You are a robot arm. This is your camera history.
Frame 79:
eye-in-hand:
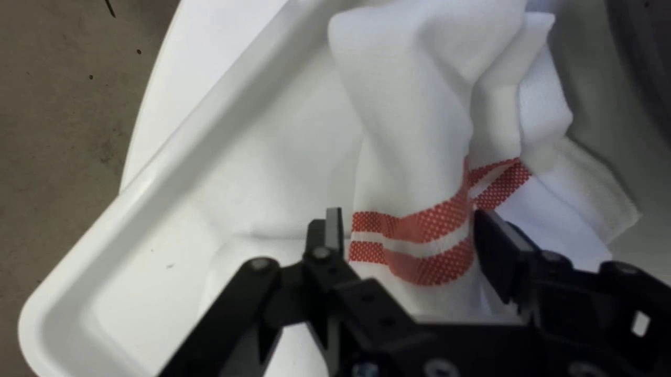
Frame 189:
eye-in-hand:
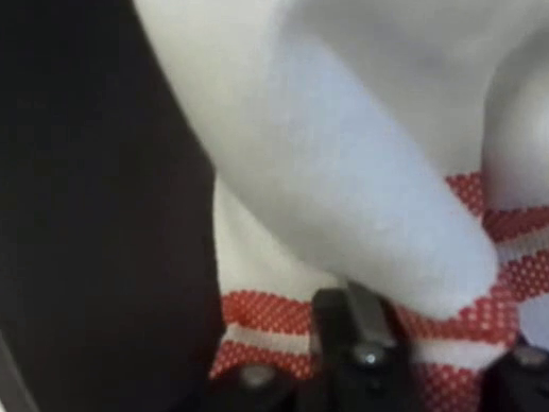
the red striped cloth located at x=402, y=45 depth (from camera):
0.127 m
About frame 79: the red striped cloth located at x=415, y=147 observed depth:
0.136 m
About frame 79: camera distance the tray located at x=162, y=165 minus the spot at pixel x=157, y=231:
-0.030 m
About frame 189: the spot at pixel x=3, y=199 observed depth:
0.148 m
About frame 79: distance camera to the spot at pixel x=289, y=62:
0.190 m
